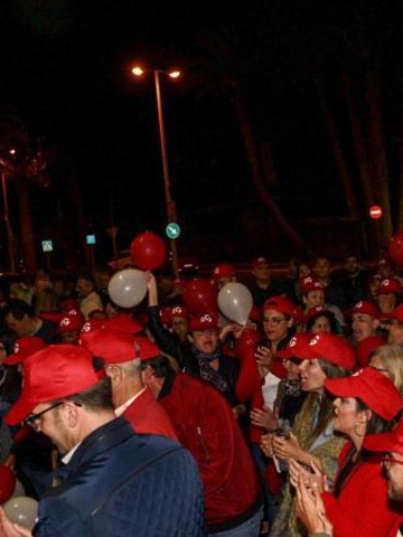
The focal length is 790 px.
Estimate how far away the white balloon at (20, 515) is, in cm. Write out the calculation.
Endpoints: (2, 506), (38, 506)
Physical span ≈ 19.5 cm
Span in pixels = 38 − 2 = 36 px
Distance = focal length × physical span / span in pixels = 790 × 19.5 / 36 = 427.9 cm
